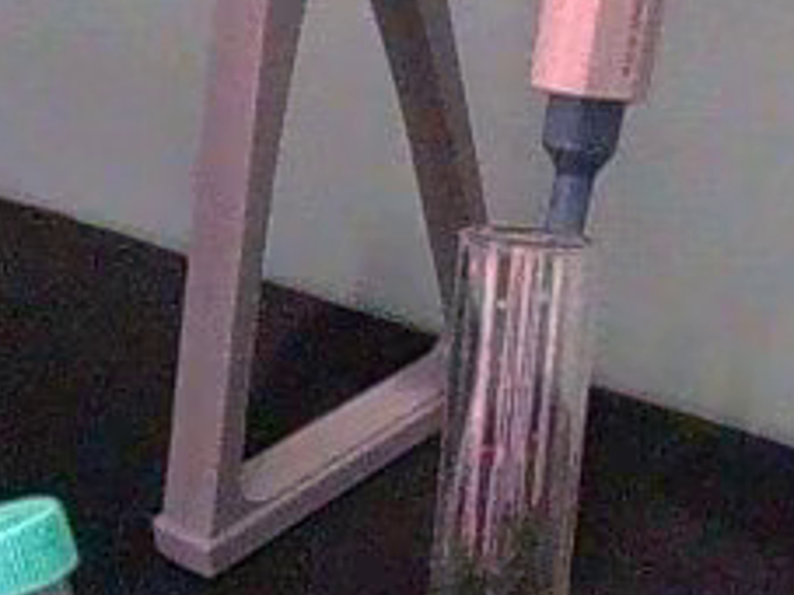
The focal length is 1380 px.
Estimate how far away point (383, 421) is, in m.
0.474
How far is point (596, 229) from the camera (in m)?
0.504
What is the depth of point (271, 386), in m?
0.529
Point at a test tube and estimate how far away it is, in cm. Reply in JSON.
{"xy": [519, 323], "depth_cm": 16.8}
